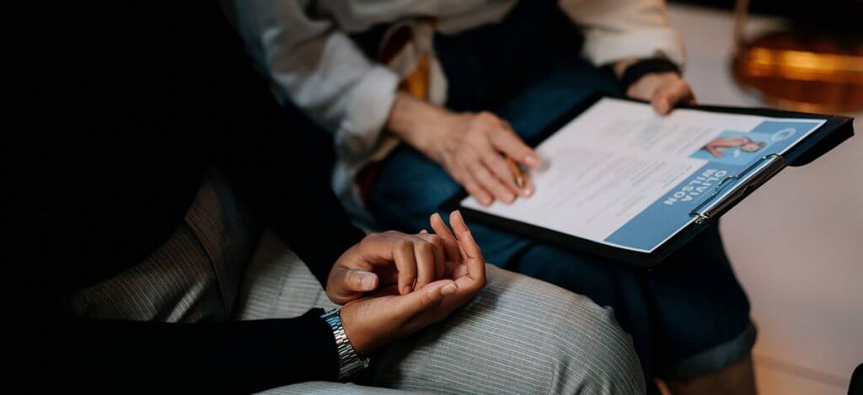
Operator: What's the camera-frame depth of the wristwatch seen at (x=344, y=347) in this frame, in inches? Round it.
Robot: 38 in
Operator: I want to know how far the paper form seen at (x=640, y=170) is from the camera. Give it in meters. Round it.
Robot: 1.06 m
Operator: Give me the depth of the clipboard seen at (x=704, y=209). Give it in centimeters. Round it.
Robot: 95 cm
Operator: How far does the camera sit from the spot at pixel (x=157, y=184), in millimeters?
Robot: 992 mm
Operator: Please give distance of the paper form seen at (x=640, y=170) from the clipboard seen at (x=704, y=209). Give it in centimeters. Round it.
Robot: 12 cm
